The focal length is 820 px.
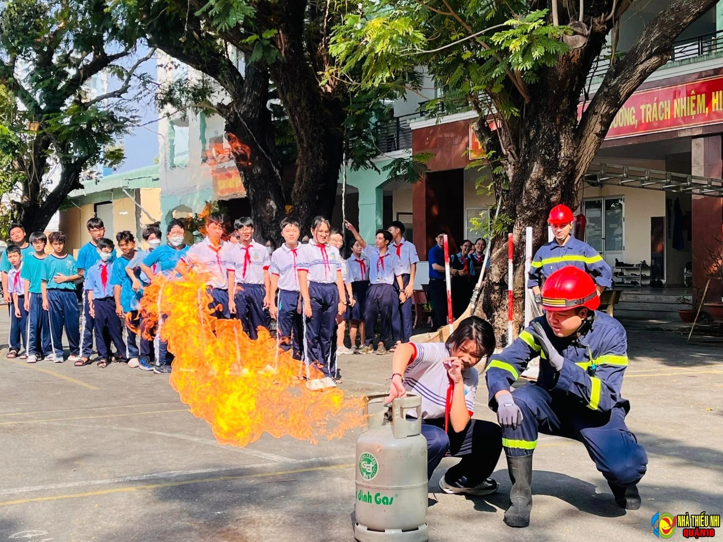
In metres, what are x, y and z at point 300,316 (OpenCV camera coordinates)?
(-0.76, 0.57, 10.18)

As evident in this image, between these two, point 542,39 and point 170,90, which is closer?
point 542,39

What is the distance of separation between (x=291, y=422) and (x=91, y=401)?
278 cm

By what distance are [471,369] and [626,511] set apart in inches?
51.0

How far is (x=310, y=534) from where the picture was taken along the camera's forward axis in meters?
4.66

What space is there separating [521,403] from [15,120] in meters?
24.8

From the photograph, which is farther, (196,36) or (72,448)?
(196,36)

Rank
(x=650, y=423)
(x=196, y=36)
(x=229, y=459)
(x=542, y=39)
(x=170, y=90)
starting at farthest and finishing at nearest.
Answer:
(x=170, y=90) → (x=196, y=36) → (x=542, y=39) → (x=650, y=423) → (x=229, y=459)

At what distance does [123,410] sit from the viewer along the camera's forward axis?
8562mm

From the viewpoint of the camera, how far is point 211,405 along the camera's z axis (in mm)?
8312

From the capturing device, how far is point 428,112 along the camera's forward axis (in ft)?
70.6

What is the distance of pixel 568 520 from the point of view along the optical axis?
491 cm

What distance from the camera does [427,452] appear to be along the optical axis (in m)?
4.79

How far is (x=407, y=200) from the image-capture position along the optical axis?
28.9m

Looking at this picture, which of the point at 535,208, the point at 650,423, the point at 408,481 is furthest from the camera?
the point at 535,208

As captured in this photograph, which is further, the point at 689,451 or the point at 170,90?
the point at 170,90

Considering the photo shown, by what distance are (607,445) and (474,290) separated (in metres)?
8.21

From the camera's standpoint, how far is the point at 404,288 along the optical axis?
13461 mm

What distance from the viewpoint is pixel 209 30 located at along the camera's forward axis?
16.3 metres

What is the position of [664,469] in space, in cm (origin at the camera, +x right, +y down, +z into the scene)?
(225, 148, 605)

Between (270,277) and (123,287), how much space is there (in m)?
2.92

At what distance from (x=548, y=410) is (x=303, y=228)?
11.1 metres

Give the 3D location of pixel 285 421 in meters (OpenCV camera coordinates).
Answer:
(-0.72, 1.42, 7.71)
